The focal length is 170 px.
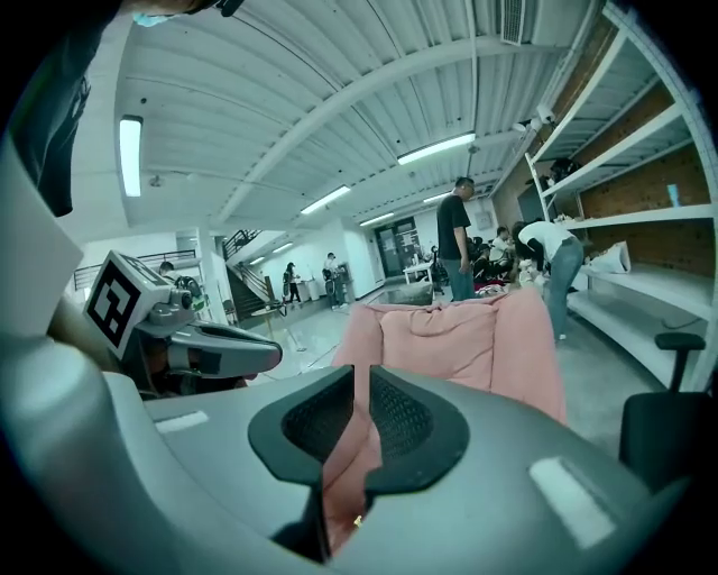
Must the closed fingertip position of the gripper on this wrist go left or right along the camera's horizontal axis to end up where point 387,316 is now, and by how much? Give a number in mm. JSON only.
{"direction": "right", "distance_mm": 103}

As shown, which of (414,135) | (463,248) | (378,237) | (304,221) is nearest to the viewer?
(463,248)

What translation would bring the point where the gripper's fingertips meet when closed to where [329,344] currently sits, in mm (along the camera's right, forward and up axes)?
(-492, 2444, -875)

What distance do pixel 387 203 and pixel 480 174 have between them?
9.537ft

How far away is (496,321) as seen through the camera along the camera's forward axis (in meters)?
0.394

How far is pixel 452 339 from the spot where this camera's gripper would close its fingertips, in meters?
0.441

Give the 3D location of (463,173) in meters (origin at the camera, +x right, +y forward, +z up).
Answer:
(2.766, 3.674, 3.002)

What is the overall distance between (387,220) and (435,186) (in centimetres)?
176.3

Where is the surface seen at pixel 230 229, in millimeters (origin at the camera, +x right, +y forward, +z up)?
(-3062, 3302, 1298)

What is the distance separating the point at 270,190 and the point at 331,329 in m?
2.972

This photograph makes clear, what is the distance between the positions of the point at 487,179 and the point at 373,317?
562.9cm

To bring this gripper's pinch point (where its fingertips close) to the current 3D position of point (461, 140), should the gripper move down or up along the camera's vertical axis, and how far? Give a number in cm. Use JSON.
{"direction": "up", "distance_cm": 215.2}

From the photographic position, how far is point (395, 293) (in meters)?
1.617

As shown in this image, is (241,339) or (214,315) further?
(214,315)

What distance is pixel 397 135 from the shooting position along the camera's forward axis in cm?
211.6

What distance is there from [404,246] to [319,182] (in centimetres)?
300.1

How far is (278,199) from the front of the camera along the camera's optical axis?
3.264 m

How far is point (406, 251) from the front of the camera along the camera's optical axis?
4971mm

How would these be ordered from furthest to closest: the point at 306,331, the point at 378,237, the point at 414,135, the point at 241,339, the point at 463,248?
the point at 378,237
the point at 306,331
the point at 414,135
the point at 463,248
the point at 241,339

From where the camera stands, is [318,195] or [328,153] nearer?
[328,153]

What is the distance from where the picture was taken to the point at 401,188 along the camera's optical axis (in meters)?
4.150

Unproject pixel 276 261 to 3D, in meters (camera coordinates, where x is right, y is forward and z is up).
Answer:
(-2.692, 5.046, 0.760)

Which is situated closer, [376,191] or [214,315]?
[214,315]

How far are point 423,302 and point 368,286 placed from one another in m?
3.778

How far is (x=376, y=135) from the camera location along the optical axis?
2.061 meters

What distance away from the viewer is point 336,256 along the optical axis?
16.084ft

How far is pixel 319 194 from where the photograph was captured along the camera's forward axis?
362.7 centimetres
